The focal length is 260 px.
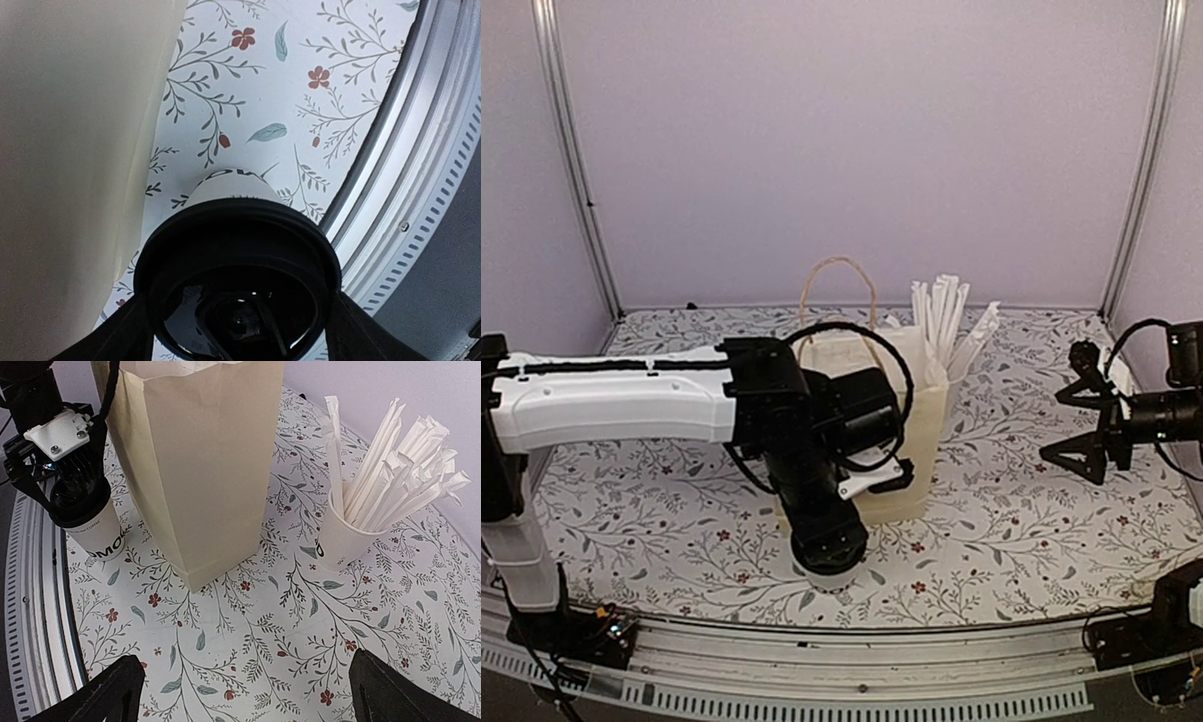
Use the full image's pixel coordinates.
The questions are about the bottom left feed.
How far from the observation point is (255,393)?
16.2cm

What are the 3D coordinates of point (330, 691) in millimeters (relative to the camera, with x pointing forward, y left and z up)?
(258, -107, -183)

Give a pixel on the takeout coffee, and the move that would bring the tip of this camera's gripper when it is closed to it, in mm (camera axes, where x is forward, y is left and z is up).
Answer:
(96,532), offset (195, 184, 61)

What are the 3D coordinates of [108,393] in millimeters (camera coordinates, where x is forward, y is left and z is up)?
(149, 97, 106)

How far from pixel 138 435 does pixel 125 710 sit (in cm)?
16.5

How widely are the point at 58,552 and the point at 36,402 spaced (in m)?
0.265

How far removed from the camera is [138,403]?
128 mm

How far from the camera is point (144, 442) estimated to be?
15.5cm

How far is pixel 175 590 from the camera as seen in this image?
12.95 inches

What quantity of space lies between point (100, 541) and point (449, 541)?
2.033 ft

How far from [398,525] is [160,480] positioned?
43.3 cm

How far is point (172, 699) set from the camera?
0.809 feet

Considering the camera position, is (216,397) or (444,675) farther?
(444,675)

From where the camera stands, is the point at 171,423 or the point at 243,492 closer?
the point at 171,423

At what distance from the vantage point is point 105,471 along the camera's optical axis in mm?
467

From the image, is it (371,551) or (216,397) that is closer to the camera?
(216,397)

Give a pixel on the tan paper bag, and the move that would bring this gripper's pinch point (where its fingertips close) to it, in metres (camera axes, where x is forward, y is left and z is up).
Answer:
(203, 466), offset (0.091, 0.030, 0.107)

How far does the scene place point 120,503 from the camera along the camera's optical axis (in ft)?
1.365

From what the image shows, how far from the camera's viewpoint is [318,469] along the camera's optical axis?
0.494m
